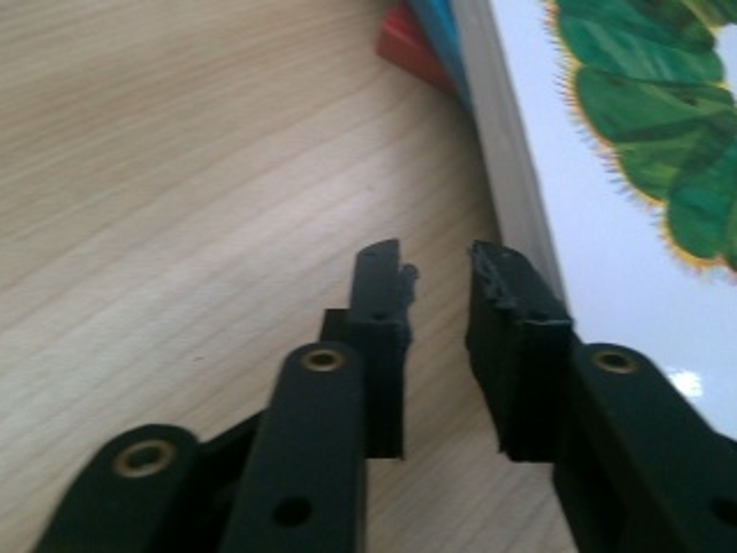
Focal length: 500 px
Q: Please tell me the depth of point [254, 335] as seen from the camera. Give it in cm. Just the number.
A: 12.0
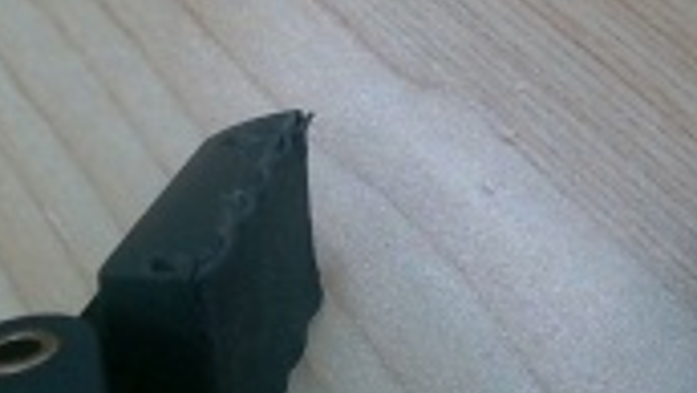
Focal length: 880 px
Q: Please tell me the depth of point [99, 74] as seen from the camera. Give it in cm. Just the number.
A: 13.0
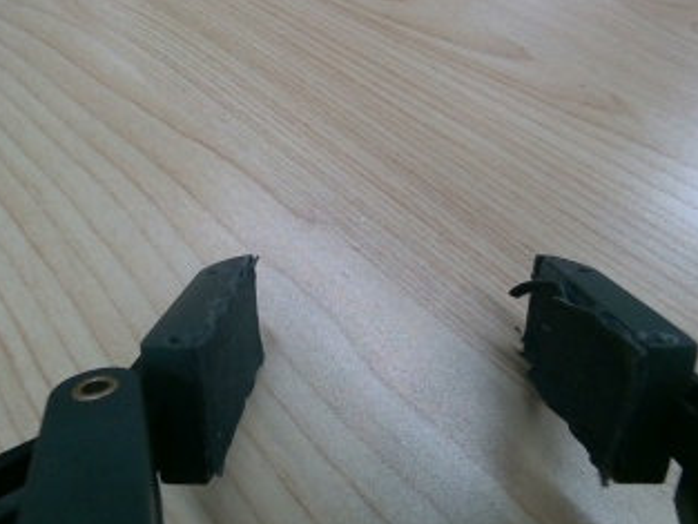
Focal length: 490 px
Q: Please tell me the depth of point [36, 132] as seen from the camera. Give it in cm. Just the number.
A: 14.4
